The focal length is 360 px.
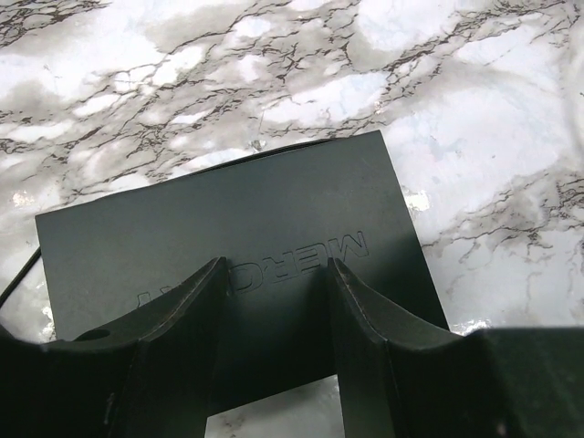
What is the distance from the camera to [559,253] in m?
0.194

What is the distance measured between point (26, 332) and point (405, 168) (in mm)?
204

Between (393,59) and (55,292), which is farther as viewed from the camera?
(393,59)

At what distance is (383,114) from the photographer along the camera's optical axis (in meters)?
0.200

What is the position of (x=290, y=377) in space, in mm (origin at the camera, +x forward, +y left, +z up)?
(147, 2, -63)

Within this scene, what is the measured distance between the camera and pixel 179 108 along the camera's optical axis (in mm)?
190

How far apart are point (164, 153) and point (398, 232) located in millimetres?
123

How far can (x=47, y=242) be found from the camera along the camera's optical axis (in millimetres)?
145

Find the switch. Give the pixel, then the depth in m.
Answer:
(228,219), 0.154 m

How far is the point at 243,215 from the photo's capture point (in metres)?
0.155

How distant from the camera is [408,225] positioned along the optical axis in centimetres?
16.2

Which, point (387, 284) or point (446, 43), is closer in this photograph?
point (387, 284)

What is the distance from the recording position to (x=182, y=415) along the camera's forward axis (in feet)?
0.276

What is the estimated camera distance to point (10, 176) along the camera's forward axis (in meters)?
0.175

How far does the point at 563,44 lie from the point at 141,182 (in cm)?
26.4

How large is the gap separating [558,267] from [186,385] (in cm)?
20.1

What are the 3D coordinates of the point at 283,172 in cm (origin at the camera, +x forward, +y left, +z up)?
(16.1, 0.5, 2.3)

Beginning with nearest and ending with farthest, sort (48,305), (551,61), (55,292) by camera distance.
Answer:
(55,292) < (48,305) < (551,61)
